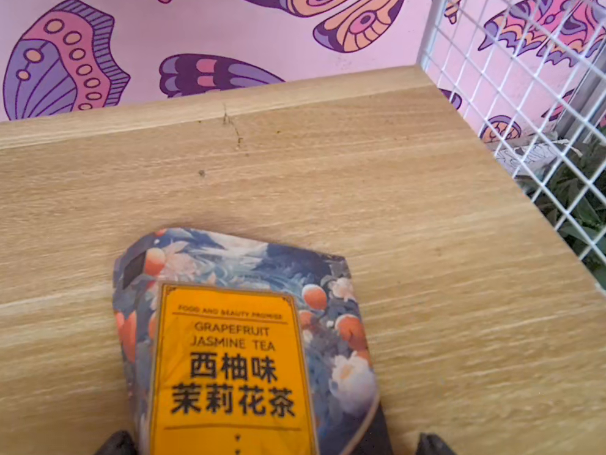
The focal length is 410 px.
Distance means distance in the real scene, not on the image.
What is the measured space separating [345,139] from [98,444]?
13.5 centimetres

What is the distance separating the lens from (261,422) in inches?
3.27

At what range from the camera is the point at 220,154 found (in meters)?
0.171

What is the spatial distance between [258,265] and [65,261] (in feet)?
0.231

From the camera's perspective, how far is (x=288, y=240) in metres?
0.143

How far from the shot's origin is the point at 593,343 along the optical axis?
12.3cm

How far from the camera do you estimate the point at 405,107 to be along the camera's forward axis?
19.4 cm

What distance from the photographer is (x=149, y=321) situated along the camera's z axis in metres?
0.095

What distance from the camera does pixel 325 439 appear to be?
8.6cm

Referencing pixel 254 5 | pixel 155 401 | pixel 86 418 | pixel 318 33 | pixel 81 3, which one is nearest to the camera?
pixel 155 401

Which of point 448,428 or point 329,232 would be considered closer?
point 448,428

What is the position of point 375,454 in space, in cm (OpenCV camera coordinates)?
(1.5, 4.5, 8.9)

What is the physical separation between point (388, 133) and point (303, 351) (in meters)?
0.113

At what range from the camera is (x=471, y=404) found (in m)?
0.111

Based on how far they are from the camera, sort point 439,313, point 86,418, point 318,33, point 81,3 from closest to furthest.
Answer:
point 86,418 < point 439,313 < point 81,3 < point 318,33

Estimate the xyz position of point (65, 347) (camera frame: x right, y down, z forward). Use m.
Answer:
(-0.069, 0.033, 0.115)

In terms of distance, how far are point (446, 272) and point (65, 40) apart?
40.1cm

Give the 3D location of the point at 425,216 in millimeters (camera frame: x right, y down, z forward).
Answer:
(44, -4, 152)

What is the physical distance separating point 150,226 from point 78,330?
0.041 meters

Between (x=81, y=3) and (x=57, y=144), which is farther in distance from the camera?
(x=81, y=3)

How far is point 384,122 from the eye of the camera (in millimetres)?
187

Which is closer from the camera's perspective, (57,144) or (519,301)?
(519,301)

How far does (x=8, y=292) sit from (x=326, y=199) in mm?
111
